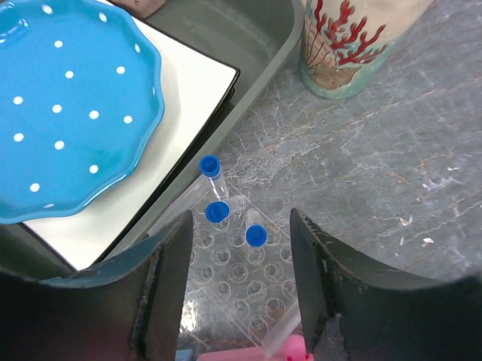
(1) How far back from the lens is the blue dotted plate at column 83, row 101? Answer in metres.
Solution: 0.247
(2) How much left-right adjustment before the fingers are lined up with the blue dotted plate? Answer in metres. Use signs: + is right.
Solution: -0.135
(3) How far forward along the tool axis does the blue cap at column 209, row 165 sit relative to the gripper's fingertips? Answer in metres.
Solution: 0.053
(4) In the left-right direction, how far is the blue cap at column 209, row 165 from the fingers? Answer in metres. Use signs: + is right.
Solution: -0.022
